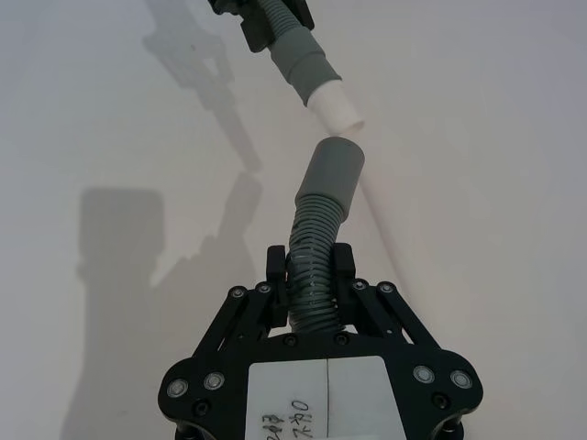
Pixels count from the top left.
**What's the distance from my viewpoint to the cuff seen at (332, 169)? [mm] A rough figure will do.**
Approximately 179 mm.

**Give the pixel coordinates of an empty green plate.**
I can't spot any empty green plate.

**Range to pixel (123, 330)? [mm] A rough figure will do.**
Approximately 219 mm.

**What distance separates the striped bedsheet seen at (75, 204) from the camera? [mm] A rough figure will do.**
I don't see a striped bedsheet.

